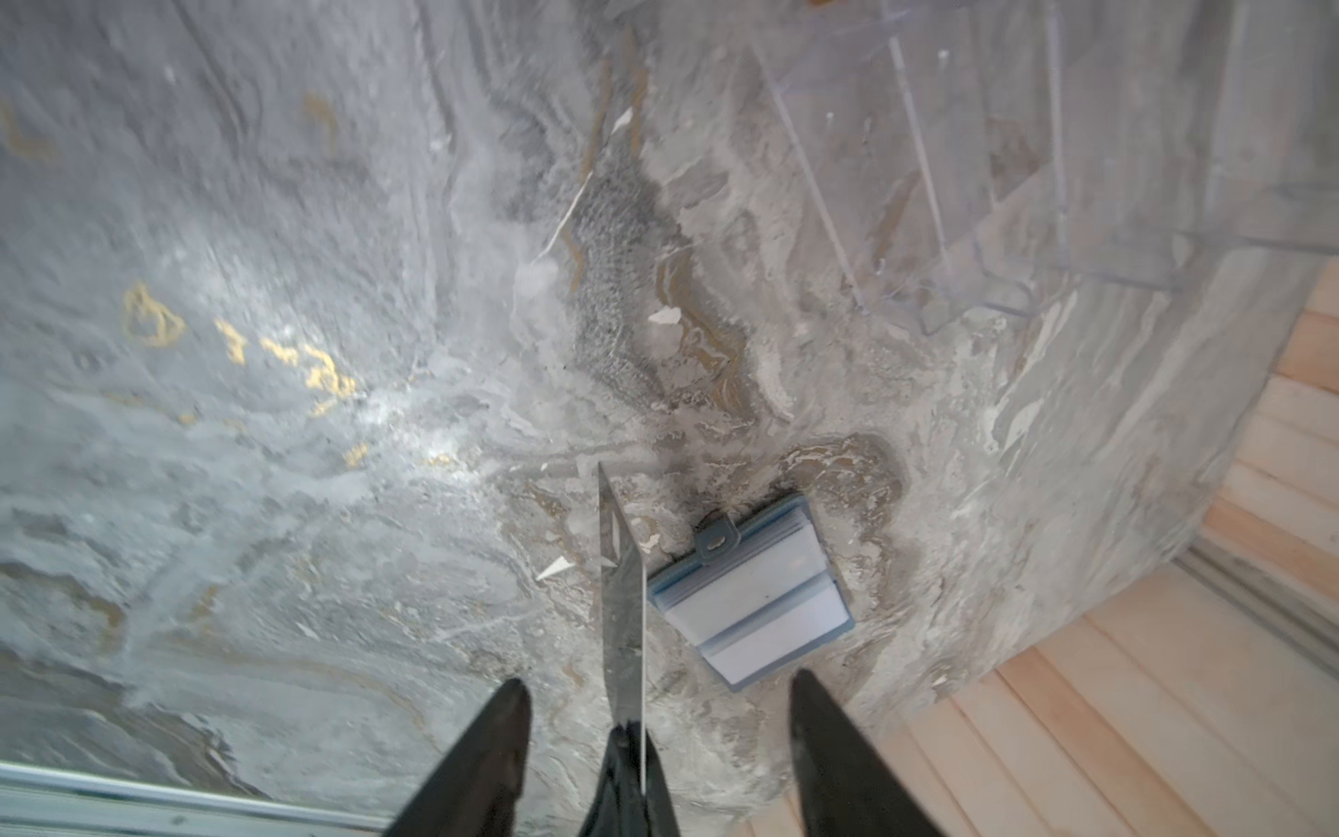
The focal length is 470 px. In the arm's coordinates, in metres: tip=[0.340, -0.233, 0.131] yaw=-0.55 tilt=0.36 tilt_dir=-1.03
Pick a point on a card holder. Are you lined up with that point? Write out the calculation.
Card holder: at (754, 591)
Going straight down, the gripper lands at: (554, 391)
Gap right in the picture ≈ 0.098 m
Gap up in the picture ≈ -0.138 m
Picture right, in the arm's axes = (cos(yaw), sin(yaw)) = (cos(-0.55), sin(-0.55)) = (0.853, -0.523)
Picture up, in the arm's axes = (-sin(yaw), cos(yaw)) = (0.523, 0.853)
Move = gap right × picture right + gap up × picture up = 0.098 × (0.853, -0.523) + (-0.138) × (0.523, 0.853) = (0.011, -0.169) m
Target = tip + move = (0.340, -0.233) + (0.011, -0.169) = (0.351, -0.402) m
Distance to move = √(0.011² + (-0.169)²) = 0.169 m
Lined up (within 0.02 m)? 0.169 ≥ 0.02, so no
